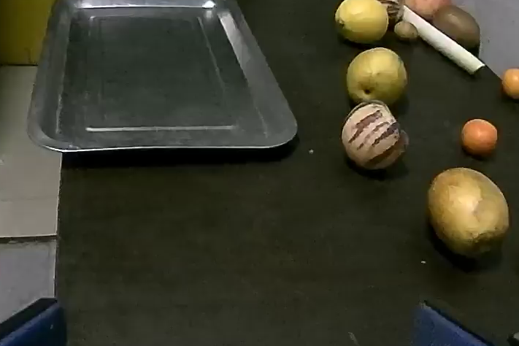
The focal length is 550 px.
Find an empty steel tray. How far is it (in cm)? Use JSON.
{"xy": [162, 72], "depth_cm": 49.2}
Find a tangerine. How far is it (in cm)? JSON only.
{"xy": [479, 138], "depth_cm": 43.6}
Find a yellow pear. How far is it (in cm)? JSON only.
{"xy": [466, 211], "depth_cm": 32.2}
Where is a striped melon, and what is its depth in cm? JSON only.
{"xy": [374, 136], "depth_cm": 38.5}
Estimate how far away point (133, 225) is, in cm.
33.9
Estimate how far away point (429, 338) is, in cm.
13.4
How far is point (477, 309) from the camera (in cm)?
31.7
